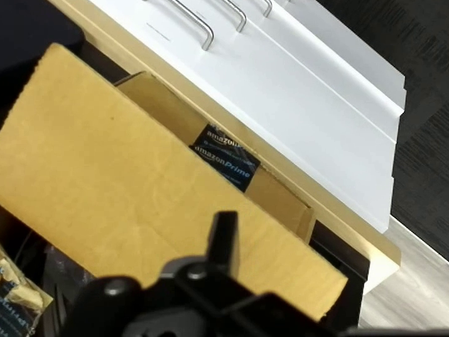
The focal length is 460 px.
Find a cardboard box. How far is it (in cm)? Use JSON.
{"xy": [220, 151], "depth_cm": 46.8}
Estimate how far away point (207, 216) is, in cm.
27.6
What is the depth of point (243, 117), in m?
0.572
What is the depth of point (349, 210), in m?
0.577
